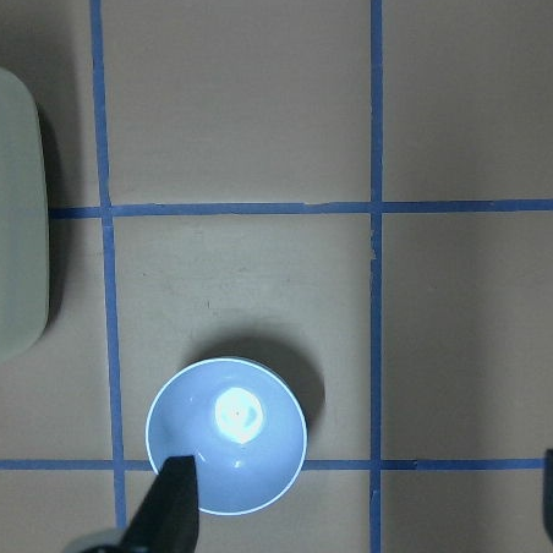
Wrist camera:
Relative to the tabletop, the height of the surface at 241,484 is 26 millimeters.
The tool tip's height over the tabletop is 348 millimeters.
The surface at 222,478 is 20 millimeters above the tabletop.
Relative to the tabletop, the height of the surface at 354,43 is 0 millimeters.
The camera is 501 millimeters above the tabletop.
